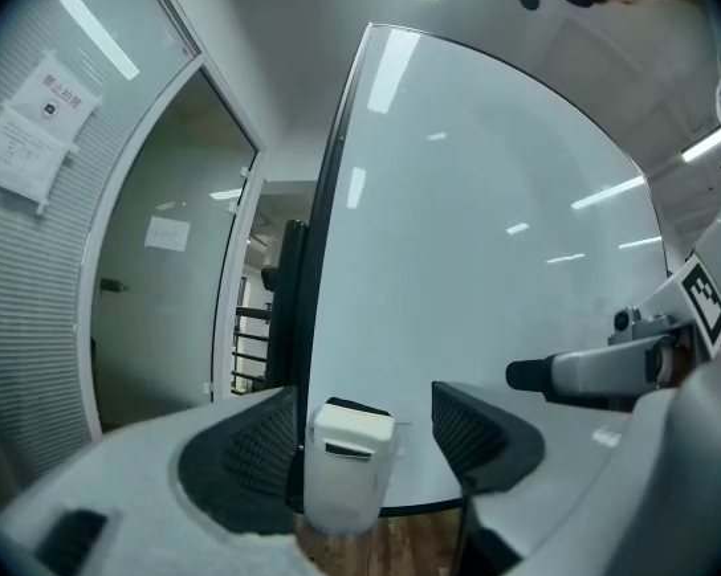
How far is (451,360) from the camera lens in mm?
182

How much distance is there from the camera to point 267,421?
0.06 metres

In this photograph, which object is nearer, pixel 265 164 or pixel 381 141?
pixel 381 141

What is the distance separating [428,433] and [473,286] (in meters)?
0.16

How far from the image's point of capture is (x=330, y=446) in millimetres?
107

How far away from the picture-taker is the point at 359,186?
19.3cm

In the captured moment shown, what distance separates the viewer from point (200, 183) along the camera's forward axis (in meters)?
1.02

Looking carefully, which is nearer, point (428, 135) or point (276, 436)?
point (276, 436)

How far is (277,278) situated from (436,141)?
24.3cm

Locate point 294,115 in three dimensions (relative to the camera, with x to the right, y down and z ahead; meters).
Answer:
(-0.615, -1.634, 1.504)

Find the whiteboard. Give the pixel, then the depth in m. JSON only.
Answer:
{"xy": [491, 261], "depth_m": 0.195}

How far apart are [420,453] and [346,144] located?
34.6 cm

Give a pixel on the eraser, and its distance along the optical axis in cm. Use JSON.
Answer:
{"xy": [351, 428], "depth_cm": 11.2}

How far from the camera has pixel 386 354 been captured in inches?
7.03

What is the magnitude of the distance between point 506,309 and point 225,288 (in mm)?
1597

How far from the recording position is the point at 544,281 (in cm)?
19.8

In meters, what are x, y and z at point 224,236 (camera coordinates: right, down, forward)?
(-1.014, -0.392, 1.308)

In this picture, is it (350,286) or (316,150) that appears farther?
(316,150)

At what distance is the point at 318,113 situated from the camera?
145.9cm
